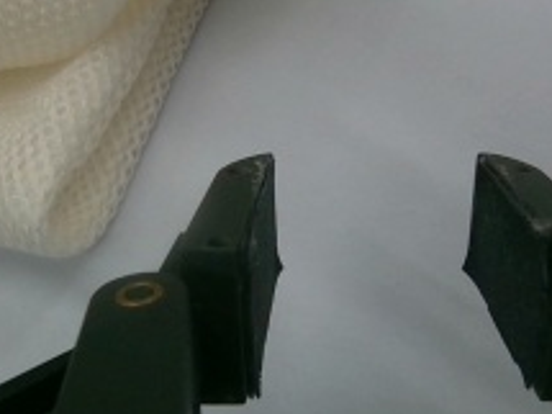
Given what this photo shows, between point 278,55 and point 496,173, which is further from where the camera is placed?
point 278,55

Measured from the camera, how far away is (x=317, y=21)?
0.626 ft

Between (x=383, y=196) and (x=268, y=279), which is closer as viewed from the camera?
(x=268, y=279)

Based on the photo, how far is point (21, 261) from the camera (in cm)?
18.3

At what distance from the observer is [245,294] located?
77 millimetres

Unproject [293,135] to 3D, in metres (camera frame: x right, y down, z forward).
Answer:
(0.006, -0.022, 0.174)

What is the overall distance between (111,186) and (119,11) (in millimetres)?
52

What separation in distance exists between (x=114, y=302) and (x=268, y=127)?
0.364 ft

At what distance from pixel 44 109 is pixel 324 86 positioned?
0.268 ft

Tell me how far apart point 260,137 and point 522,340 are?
0.114 m

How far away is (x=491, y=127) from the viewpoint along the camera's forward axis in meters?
0.156

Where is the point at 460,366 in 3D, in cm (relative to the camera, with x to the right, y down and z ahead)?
(4.5, 3.9, 13.2)

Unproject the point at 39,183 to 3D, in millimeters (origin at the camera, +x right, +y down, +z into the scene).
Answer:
(-60, -6, 151)

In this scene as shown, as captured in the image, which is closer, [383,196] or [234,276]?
[234,276]

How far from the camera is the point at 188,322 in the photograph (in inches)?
2.76

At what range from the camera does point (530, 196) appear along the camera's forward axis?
0.081m

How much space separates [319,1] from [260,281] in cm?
14.0

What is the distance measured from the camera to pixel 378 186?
15.8cm

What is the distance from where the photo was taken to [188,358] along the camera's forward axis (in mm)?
65

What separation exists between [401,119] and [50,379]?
0.122 metres

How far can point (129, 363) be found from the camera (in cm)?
6.5
